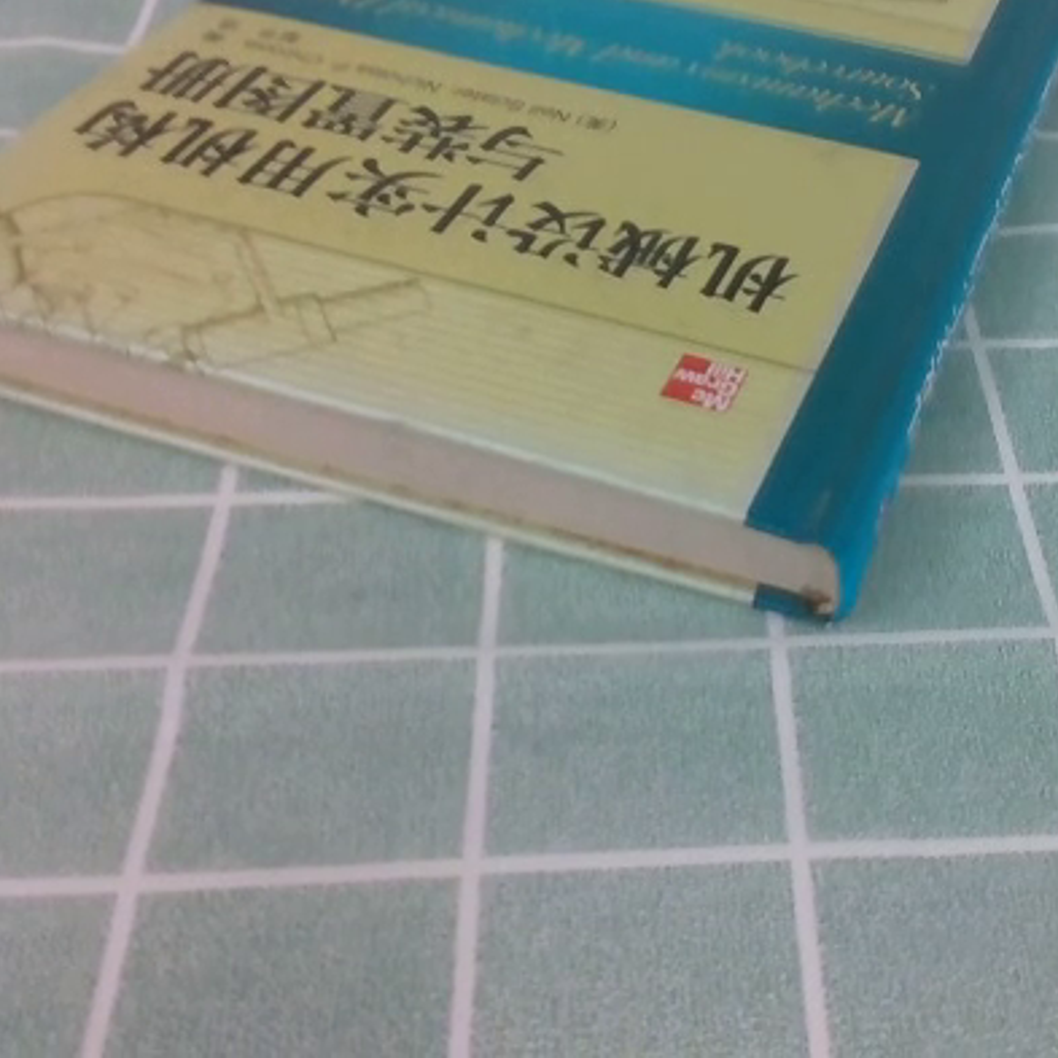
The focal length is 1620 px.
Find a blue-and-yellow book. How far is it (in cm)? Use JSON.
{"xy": [555, 203], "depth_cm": 33.1}
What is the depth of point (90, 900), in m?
0.236
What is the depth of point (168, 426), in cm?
30.5
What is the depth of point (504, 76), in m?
0.366
